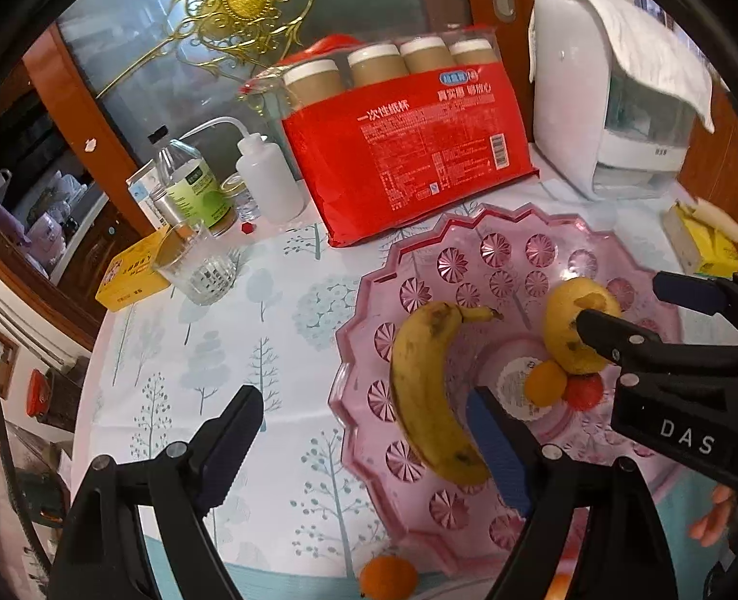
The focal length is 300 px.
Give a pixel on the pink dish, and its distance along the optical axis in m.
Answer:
(459, 236), 0.235 m

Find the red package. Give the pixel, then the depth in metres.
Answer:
(411, 149), 0.267 metres

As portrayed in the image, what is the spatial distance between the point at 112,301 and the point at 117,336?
0.074 m

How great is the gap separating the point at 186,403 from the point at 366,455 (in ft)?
0.752

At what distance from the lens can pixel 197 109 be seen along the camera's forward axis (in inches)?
13.68

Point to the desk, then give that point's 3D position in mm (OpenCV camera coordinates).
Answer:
[276,351], at (-90, 50, 278)

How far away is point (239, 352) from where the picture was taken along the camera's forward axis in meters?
0.286

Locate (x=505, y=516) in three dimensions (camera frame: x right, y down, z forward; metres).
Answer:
(0.086, 0.133, 0.133)

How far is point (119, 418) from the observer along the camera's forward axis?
0.266 metres

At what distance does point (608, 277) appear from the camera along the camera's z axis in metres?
0.195

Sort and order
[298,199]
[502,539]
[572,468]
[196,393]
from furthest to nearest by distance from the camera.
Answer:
1. [298,199]
2. [196,393]
3. [502,539]
4. [572,468]

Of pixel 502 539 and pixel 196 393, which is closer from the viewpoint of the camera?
pixel 502 539

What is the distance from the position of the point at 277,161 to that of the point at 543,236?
1.026 ft

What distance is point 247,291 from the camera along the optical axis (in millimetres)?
333

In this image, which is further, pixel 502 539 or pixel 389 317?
pixel 389 317

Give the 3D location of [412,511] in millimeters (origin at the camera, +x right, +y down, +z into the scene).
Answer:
(25, 115, 130)

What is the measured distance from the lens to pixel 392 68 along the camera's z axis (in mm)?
233

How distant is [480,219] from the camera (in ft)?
0.759

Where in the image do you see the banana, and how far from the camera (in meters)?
(428, 395), 0.164 meters

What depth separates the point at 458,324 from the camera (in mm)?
211

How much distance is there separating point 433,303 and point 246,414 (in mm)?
155
